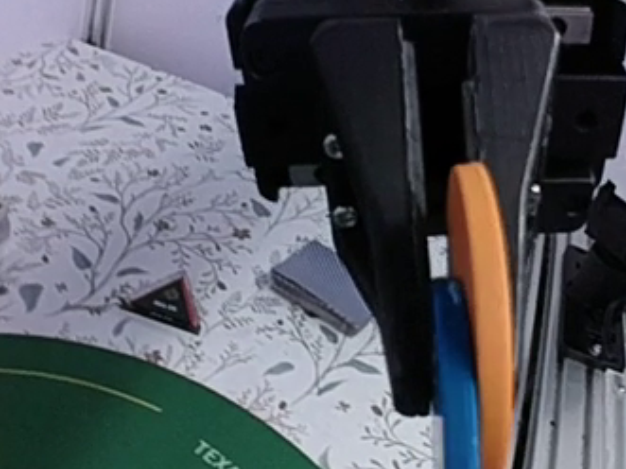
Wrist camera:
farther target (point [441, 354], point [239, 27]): Point [239, 27]
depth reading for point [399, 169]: 0.112 metres
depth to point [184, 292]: 0.513 metres
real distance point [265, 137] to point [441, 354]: 0.102 metres
